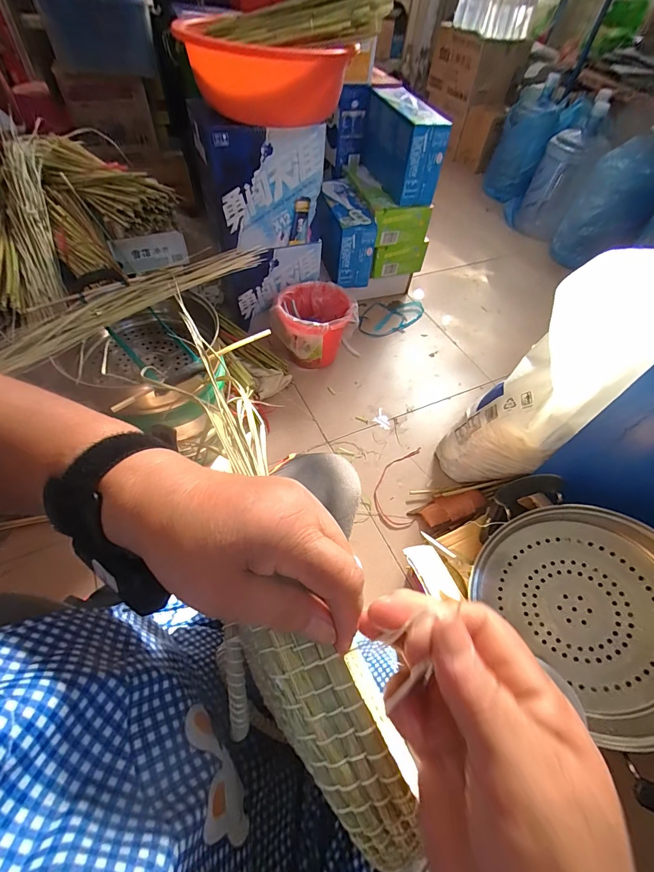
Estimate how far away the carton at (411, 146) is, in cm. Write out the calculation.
Opposite edges: (402, 85), (402, 206)
True size ≈ 38.5 cm
Size in the image = 206 − 85 = 121 px
Focal length ≈ 360 px
Distance = focal length × true size / size in the image = 360 × 38.5 / 121 = 114.5 cm
